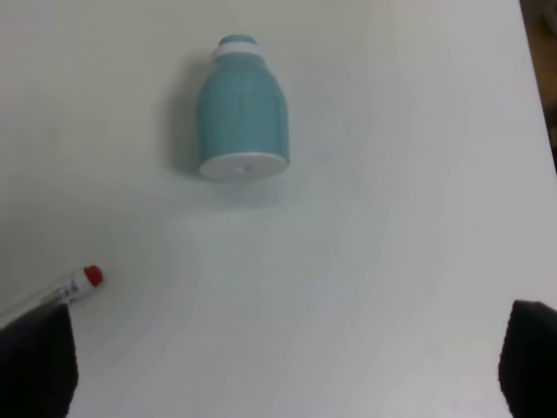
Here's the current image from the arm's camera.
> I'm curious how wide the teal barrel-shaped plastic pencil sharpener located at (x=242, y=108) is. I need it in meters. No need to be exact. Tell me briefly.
Something like 0.06 metres.
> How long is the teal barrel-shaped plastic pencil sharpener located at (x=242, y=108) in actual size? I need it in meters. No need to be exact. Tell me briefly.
It's about 0.09 metres long.
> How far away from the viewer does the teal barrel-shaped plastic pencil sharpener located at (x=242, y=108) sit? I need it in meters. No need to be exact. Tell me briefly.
The depth is 0.32 metres.
